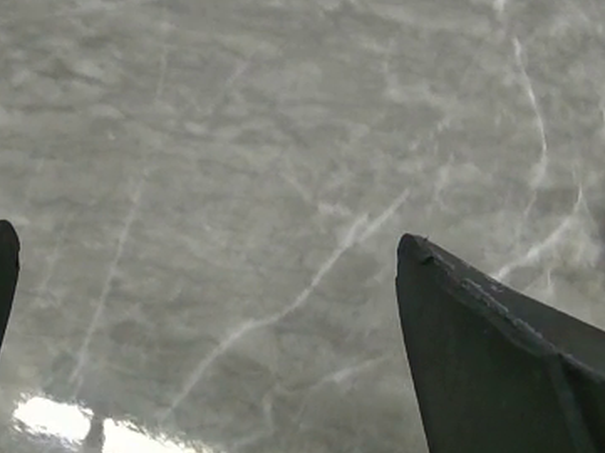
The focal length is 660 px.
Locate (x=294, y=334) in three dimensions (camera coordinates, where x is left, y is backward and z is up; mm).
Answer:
(4, -246, -39)

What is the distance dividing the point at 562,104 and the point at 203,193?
174 millimetres

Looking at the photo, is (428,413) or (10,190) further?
(10,190)

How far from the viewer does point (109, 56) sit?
0.288 m

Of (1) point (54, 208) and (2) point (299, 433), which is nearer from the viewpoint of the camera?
(2) point (299, 433)

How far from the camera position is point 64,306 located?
23.6 cm

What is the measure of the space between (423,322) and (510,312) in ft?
0.098

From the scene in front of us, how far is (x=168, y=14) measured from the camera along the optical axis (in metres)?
0.304

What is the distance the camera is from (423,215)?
0.277 meters

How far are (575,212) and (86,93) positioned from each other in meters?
0.216

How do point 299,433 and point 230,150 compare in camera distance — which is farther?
point 230,150

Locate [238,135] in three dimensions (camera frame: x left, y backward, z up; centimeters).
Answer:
(2.8, -28.0, 3.9)

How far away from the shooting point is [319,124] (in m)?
0.289

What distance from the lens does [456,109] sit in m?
0.304

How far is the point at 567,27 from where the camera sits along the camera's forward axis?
34.0 cm

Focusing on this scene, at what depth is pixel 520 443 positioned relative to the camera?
0.300ft

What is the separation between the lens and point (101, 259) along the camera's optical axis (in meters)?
0.246

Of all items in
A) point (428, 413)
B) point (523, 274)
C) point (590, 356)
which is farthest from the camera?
point (523, 274)

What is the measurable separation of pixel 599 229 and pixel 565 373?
0.226 meters

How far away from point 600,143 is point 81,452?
0.831 feet

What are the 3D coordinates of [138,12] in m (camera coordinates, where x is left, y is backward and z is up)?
(0.079, -0.302, 0.103)

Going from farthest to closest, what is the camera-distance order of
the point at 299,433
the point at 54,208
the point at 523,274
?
1. the point at 523,274
2. the point at 54,208
3. the point at 299,433

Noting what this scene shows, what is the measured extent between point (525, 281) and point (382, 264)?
5.7 centimetres
